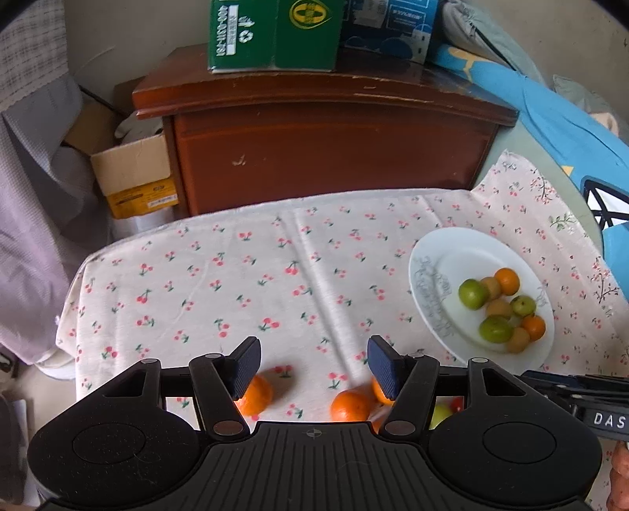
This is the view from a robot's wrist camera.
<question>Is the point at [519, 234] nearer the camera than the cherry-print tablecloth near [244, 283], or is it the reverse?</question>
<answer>the cherry-print tablecloth near [244, 283]</answer>
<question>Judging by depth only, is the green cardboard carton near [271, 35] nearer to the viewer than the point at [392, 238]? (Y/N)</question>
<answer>Y</answer>
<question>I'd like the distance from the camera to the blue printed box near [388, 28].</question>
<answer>369 mm</answer>
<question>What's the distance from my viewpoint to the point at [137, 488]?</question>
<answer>36 mm</answer>
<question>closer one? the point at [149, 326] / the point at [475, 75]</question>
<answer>the point at [149, 326]</answer>
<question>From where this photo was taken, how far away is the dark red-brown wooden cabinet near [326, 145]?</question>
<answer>305 mm</answer>
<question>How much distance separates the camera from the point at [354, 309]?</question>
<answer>272 mm</answer>
